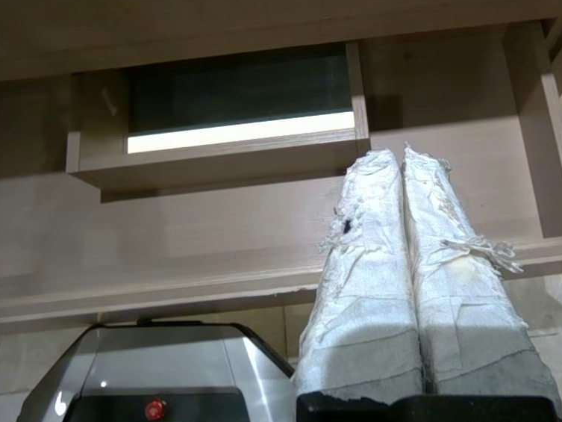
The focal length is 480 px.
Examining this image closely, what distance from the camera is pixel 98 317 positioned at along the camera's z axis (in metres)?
0.658

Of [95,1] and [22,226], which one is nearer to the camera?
[95,1]

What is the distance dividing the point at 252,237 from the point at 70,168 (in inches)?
10.40

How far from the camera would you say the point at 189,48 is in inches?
24.84

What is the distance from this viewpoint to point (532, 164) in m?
0.679

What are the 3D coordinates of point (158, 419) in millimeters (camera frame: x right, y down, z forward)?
(-170, 298, 729)

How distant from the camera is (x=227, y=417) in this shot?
711 mm

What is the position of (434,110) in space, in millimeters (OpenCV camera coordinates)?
(250, -164, 746)

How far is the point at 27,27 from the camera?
57.5 centimetres

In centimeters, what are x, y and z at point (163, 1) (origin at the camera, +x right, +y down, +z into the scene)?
(-12.3, -22.5, 53.1)

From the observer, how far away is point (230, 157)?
68.7cm

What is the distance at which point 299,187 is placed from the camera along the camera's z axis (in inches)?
29.69

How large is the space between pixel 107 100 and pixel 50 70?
115mm

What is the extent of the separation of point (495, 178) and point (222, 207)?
1.401ft

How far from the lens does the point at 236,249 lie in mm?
750

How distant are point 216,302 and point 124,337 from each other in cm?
23.9

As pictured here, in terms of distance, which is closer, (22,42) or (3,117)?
(22,42)

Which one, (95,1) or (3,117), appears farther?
(3,117)

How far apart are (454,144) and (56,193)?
63.8 centimetres

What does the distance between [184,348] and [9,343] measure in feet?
1.645

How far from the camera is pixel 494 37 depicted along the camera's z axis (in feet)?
2.471
